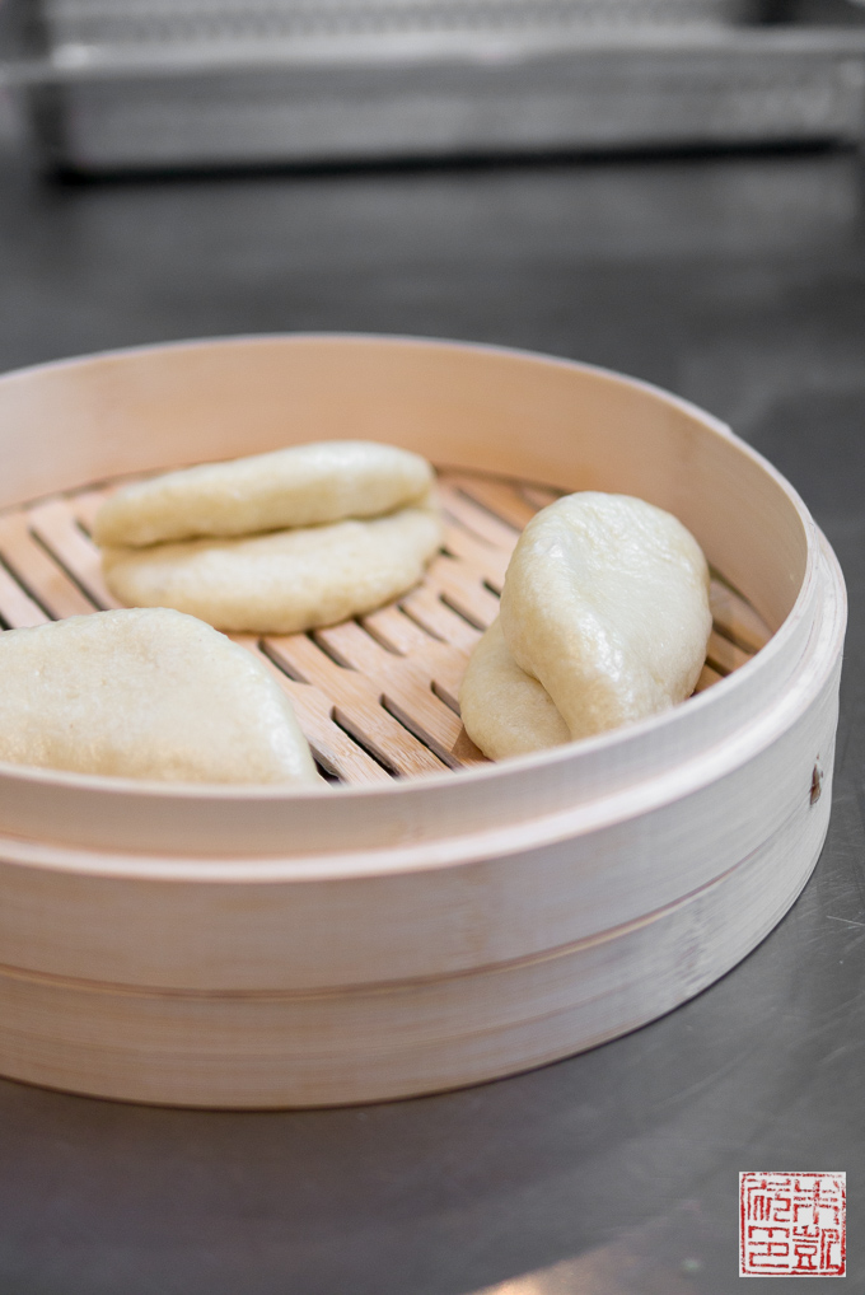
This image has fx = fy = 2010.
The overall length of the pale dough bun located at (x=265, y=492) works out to 93 millimeters.
